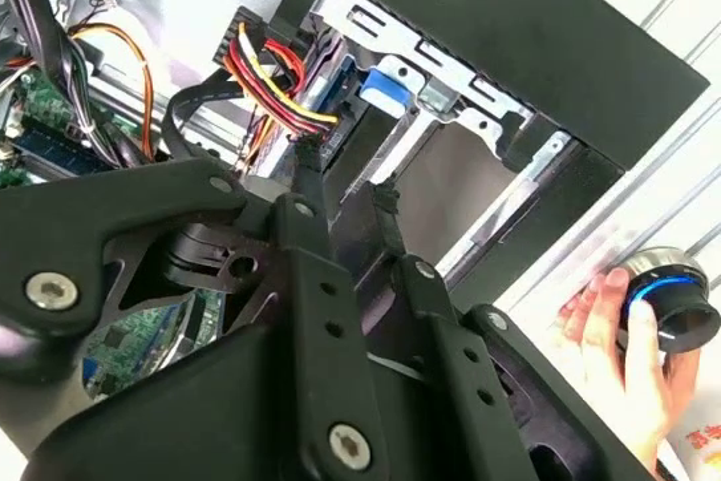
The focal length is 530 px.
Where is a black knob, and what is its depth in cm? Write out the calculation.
Location: (665, 277)
Endpoints: (667, 247), (672, 352)
Size in the image = √((672 - 667)² + (352 - 247)²) = 105 px
Physical size ≈ 7.6 cm
Distance = focal length · physical size / size in the image = 530 · 7.6 / 105 = 38.4 cm
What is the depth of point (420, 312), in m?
0.106
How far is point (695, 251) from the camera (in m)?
0.393
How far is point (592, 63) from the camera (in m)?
0.163
